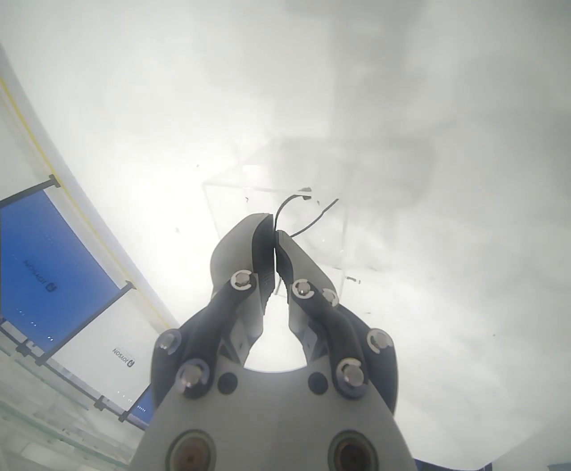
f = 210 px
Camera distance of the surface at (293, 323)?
around 3.6 inches
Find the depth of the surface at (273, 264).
around 4.3 inches
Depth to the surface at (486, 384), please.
around 7.2 inches
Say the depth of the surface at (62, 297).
around 84.6 inches
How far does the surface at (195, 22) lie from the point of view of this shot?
around 4.9 inches
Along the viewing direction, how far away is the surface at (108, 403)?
around 102.3 inches
